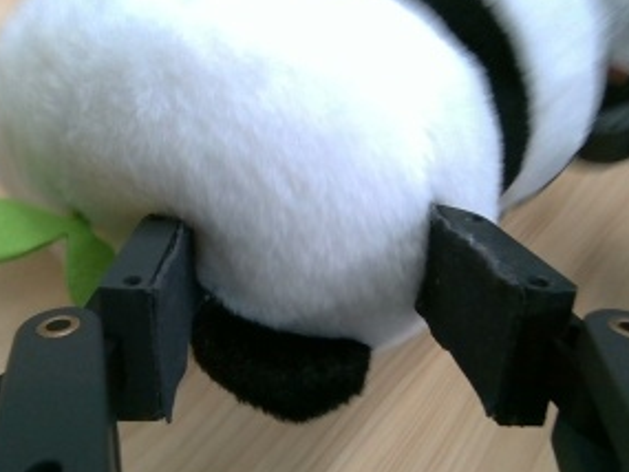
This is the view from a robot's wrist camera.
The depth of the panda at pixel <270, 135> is 0.100 m.
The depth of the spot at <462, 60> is 0.120 m.
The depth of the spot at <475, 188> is 0.120 m.
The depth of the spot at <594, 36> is 0.138 m.
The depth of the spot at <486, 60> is 0.125 m.
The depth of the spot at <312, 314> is 0.111 m.
